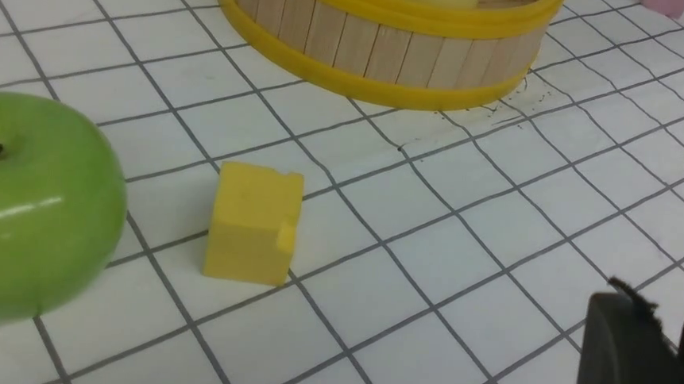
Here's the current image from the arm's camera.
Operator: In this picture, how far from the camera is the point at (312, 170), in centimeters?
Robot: I'd estimate 35.0 cm.
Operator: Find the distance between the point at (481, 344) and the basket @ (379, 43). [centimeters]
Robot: Roughly 16.7 cm.
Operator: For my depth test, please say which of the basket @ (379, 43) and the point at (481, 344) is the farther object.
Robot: Farther: the basket @ (379, 43)
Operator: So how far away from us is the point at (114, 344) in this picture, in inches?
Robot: 10.3 in.
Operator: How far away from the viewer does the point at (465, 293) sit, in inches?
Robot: 12.4 in from the camera.
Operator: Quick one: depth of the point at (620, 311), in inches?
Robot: It's about 4.1 in away.
